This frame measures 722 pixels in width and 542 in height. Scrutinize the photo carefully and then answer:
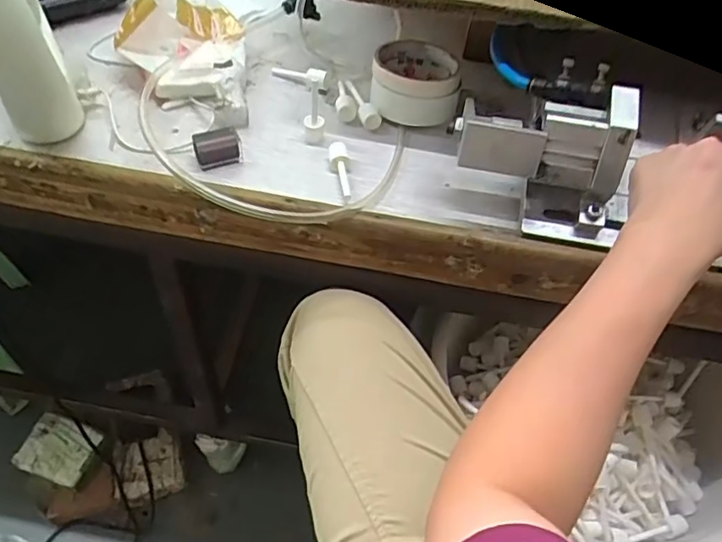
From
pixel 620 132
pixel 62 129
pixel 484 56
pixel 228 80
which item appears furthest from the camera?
pixel 484 56

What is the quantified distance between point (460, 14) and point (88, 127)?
0.36m

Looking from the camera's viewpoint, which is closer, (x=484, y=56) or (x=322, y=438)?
(x=322, y=438)

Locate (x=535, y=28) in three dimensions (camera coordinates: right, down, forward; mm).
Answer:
(140, -194, 466)

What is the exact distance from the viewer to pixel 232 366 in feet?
2.68

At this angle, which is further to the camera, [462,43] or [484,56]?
[484,56]

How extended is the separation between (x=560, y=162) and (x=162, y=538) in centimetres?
93.1

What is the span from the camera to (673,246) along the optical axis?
0.34m

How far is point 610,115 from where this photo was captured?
0.43 meters

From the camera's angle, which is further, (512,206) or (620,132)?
(512,206)

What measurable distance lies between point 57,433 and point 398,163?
2.713ft

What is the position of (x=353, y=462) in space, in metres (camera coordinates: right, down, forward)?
(-0.006, 0.143, 0.434)

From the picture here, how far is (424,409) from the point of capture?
0.47m

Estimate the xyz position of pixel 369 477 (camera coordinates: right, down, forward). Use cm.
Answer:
(0.6, 15.1, 42.7)

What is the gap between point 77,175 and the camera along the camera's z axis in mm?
502

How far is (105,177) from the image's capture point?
0.50 m

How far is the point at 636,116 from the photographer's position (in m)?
0.43

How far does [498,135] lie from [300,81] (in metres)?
0.27

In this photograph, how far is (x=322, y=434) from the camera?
456 millimetres

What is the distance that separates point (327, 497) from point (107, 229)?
1.047ft

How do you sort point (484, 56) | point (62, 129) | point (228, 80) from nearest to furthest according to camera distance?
point (62, 129) < point (228, 80) < point (484, 56)

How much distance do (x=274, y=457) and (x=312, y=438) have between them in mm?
614

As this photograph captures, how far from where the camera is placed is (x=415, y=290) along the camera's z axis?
53.9 centimetres
